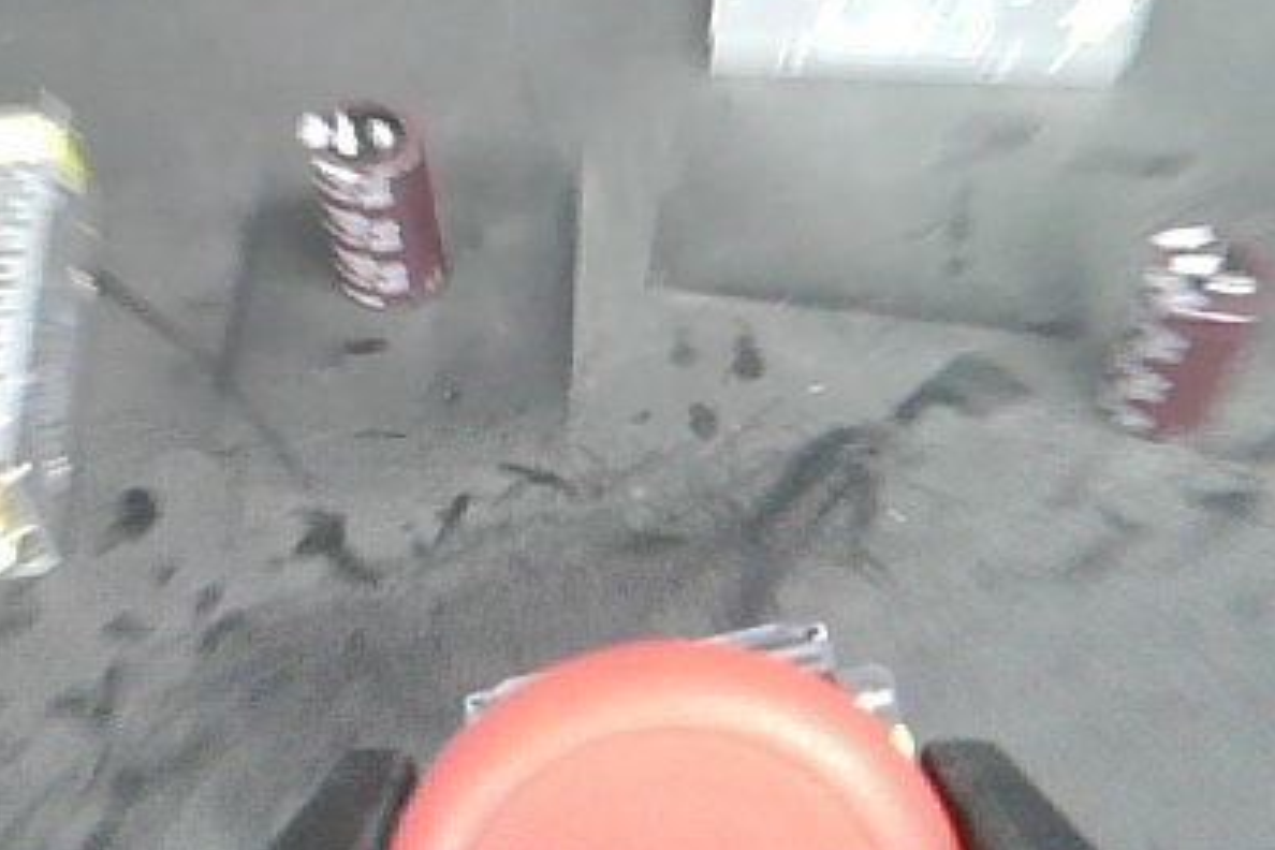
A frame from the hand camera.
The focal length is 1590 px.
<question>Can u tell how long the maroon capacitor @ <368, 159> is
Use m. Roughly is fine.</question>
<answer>around 0.06 m</answer>
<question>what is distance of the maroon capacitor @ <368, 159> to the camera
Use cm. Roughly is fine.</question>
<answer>The depth is 41 cm.</answer>
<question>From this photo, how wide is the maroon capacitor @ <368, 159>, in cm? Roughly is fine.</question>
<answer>About 3 cm, judging by the image.</answer>
